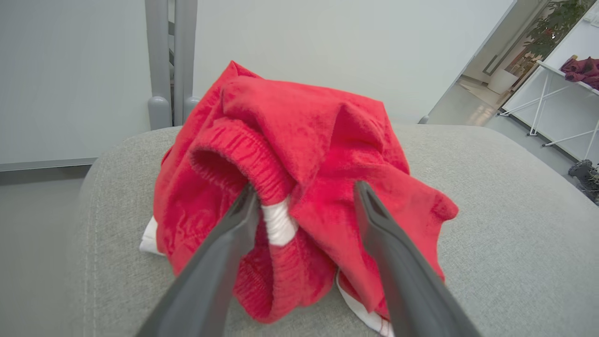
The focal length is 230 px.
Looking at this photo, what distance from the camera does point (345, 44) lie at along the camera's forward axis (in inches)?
22.81

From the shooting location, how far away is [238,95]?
0.359ft

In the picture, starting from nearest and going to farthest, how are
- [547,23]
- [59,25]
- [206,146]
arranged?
[206,146] < [59,25] < [547,23]

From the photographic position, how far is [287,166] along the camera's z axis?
9.6cm

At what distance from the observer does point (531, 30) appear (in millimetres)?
3023

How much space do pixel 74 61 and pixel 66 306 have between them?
0.41 m

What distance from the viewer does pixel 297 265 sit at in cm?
10.9

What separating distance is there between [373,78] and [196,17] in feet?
1.69

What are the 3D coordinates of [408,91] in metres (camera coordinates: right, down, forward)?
(0.400, -0.281, 0.831)

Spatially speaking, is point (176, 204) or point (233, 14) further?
point (233, 14)

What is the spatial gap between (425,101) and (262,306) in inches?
40.76

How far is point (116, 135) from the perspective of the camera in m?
0.49

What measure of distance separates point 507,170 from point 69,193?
0.94 metres

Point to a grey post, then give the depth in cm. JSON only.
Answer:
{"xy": [160, 61], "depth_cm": 43.1}

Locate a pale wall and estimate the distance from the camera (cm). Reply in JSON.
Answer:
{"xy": [327, 42], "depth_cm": 55.5}

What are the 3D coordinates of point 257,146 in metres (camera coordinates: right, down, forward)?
(-0.017, -0.009, 0.096)

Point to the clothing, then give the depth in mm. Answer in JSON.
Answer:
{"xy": [290, 141], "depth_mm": 98}

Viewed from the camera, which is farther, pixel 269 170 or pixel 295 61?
pixel 295 61

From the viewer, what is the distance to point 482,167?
16.42 inches

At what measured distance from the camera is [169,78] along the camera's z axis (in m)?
0.46
